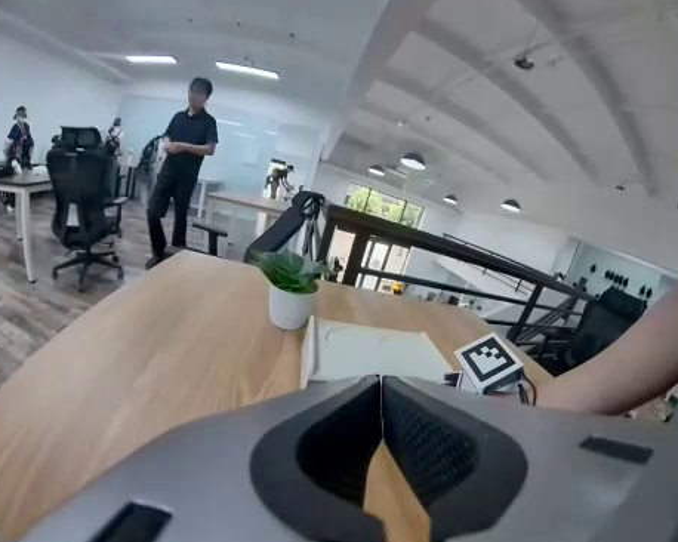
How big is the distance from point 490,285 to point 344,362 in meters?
6.102

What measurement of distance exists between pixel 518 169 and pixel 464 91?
9.200 feet

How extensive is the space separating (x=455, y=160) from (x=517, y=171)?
169.5 centimetres

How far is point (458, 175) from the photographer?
18.587 ft

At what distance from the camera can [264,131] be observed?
171.11 inches

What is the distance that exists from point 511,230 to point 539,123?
3.346 m

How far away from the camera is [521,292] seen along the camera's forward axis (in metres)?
4.436

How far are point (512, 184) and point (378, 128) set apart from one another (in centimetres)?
410.2

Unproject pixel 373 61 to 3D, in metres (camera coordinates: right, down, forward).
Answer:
(0.195, -1.608, 1.322)

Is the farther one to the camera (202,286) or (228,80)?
(228,80)

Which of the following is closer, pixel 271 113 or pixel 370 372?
pixel 370 372

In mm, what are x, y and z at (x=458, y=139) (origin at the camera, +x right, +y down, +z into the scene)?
(2687, -3121, 4290)

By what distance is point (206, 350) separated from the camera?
1.231ft

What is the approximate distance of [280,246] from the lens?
1.206m

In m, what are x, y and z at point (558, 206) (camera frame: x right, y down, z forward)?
(5.599, -1.709, 3.967)

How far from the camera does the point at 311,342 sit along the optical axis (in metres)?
0.343

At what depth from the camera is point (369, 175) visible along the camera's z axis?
598.6cm

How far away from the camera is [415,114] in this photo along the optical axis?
158.62 inches

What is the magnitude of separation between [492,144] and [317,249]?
524.8cm

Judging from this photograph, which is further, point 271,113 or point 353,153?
point 353,153

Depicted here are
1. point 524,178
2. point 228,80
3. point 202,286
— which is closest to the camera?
point 202,286

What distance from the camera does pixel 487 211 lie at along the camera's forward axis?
5.424 meters

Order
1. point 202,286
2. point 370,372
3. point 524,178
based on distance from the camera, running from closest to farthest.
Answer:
point 370,372 < point 202,286 < point 524,178
